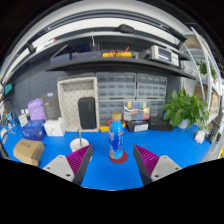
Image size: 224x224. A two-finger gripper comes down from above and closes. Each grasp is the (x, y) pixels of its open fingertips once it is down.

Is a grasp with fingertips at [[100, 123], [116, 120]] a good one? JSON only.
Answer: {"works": false, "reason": "finger_hits_object"}

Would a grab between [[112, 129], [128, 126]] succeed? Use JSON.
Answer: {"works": false, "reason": "misses"}

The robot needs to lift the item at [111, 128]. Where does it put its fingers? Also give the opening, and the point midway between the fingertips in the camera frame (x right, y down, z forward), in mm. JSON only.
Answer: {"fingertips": [[109, 122], [124, 120]], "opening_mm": 57, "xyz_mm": [16, 37, 314]}

